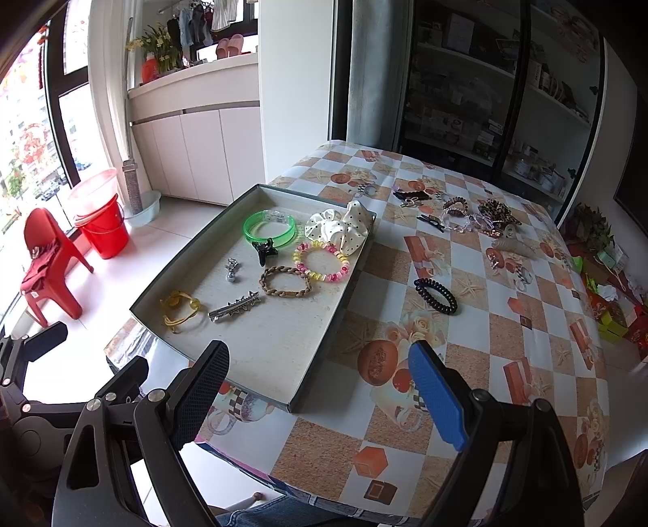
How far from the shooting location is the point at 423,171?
0.58 meters

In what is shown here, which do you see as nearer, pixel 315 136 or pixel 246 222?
pixel 246 222

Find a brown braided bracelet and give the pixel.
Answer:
[286, 282]

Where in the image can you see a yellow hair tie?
(180, 310)

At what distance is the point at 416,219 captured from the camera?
0.41m

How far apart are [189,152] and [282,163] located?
661 millimetres

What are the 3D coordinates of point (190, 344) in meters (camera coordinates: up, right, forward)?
(-0.073, -0.138, 0.239)

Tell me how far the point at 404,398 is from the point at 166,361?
0.25m

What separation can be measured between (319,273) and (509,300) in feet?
0.95

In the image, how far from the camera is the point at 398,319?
0.904ft

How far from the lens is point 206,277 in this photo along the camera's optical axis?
30.0cm

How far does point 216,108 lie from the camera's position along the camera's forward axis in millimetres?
875

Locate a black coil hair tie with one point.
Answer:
[435,296]

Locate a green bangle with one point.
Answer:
(269, 228)

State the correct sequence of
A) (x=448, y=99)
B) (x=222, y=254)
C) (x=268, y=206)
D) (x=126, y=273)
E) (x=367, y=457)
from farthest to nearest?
1. (x=126, y=273)
2. (x=448, y=99)
3. (x=268, y=206)
4. (x=222, y=254)
5. (x=367, y=457)

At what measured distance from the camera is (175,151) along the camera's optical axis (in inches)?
44.43

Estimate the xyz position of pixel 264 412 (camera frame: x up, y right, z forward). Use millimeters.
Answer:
(-125, -49, 202)

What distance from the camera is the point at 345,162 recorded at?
22.30 inches

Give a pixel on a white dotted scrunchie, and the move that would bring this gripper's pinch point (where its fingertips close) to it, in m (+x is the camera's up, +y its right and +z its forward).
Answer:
(338,229), offset (0.097, 0.026, 0.187)

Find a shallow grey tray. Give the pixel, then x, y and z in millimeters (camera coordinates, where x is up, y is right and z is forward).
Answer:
(287, 338), at (-64, -31, 253)

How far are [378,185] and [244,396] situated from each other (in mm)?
466

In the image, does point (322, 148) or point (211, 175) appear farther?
point (211, 175)

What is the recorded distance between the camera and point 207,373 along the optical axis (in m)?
0.09
